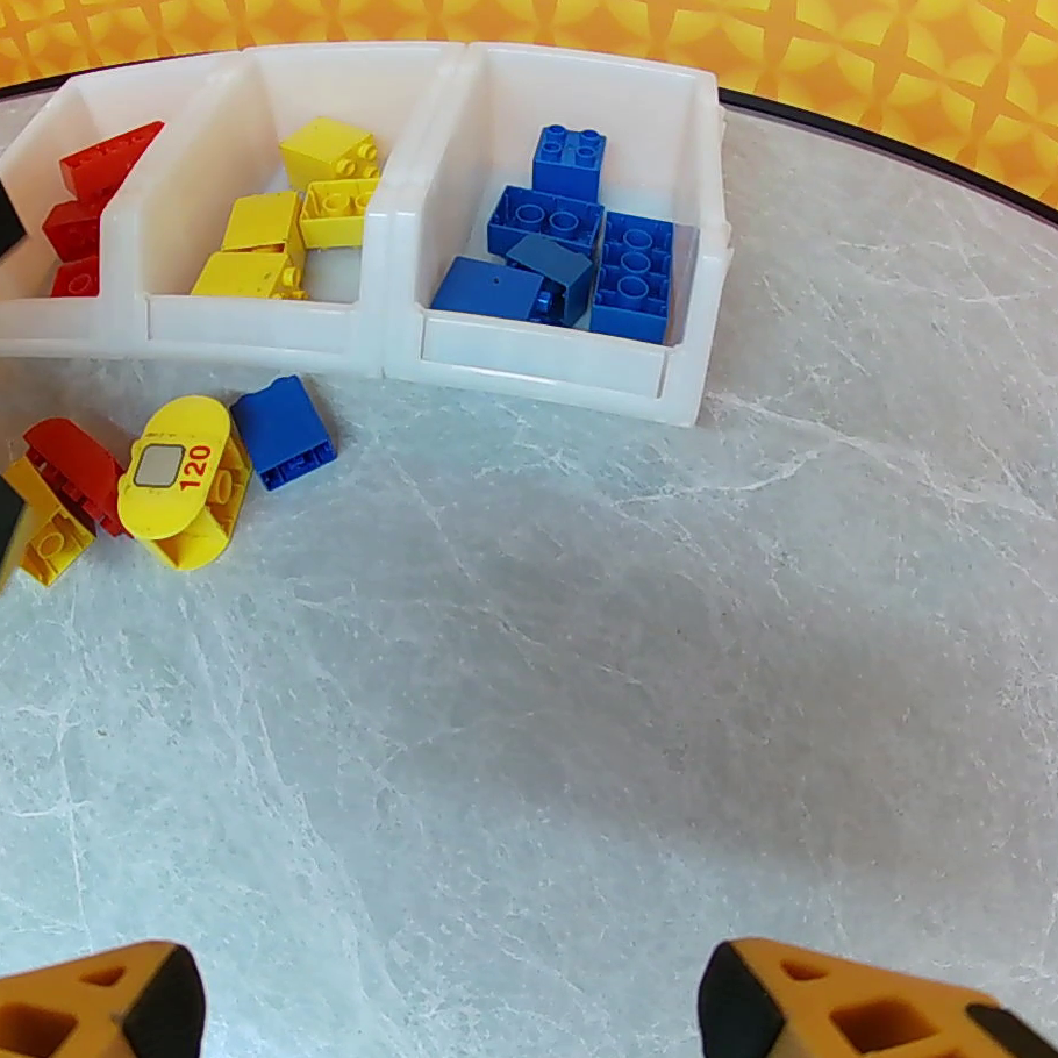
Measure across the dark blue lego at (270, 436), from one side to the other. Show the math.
True span ≈ 3.1 cm
Opposite edges: (246, 449), (316, 414)
Apparent span = √((316 - 246)² + (449 - 414)²) = 78 px
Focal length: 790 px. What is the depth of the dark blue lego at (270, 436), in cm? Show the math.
Depth = focal length · true span / apparent span = 790 · 3.1 / 78 = 31.4 cm
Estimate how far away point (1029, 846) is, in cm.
22.1
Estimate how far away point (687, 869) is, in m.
0.240
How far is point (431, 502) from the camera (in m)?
0.302
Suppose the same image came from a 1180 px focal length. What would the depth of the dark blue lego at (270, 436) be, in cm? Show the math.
Depth = focal length · true span / apparent span = 1180 · 3.1 / 78 = 46.9 cm
